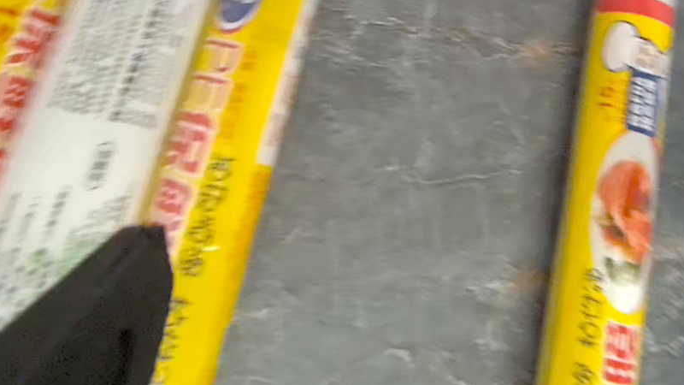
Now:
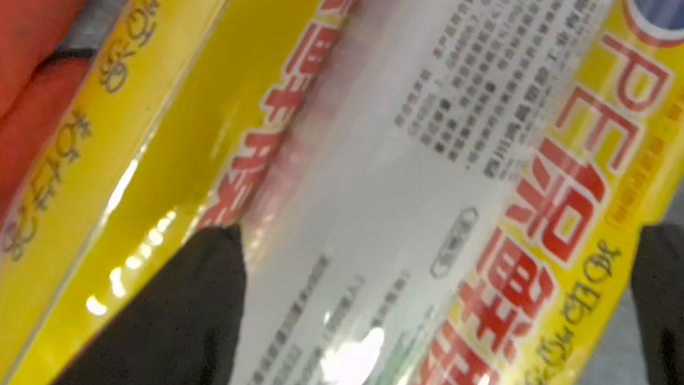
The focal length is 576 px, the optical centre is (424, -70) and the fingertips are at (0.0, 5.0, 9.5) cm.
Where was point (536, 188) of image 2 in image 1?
[175, 140]
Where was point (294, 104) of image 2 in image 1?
[3, 128]
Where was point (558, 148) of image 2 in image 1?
[185, 112]
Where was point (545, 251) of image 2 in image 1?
[182, 172]
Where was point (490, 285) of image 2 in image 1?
[154, 208]
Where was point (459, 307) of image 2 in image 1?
[125, 216]
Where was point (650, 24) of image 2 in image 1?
[225, 23]
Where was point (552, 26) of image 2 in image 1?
[138, 29]
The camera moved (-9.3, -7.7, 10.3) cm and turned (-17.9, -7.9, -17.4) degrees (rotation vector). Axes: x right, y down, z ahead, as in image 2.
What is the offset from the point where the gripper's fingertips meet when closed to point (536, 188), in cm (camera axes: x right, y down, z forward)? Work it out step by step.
In image 1: (175, 140)
Lens distortion: small
Corrected for the turn = (175, 140) rotated by (17.9, 7.9, 17.4) degrees = (252, -115)
Parallax in y = -115 − 188 = -303 px
Pixels from centre = -115 − (-70) = -45 px
Depth = (focal length × move down − pixels from centre × move ahead) / parallax = (576 × (-7.7) − (-45) × 10.3) / (-303) = (-4435.2 − (-463.5)) / (-303) = -3971.7 / (-303) = 13.1 cm
Right of the camera ≈ 2.6 cm
Down from the camera ≈ 5.5 cm
From the fingertips = (right, down, depth) − fingertips = (2.6, 5.5, 13.1) − (0.0, 5.0, 9.5) = (2.6, 0.5, 3.6) cm
Would the fingertips close on that exact spot? no
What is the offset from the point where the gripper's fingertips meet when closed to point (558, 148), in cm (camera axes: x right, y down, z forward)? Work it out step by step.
In image 1: (185, 112)
Lens distortion: small
Corrected for the turn = (185, 112) rotated by (17.9, 7.9, 17.4) degrees = (265, -137)
Parallax in x = 265 − 558 = -293 px
Pixels from centre = 265 − 424 = -159 px
Depth = (focal length × move right − pixels from centre × move ahead) / parallax = (576 × (-9.3) − (-159) × 10.3) / (-293) = (-5356.8 − (-1637.7)) / (-293) = -3719.1 / (-293) = 12.7 cm
Right of the camera ≈ 3.0 cm
Down from the camera ≈ 4.5 cm
From the fingertips = (right, down, depth) − fingertips = (3.0, 4.5, 12.7) − (0.0, 5.0, 9.5) = (3.0, -0.5, 3.2) cm
Would the fingertips close on that exact spot? no
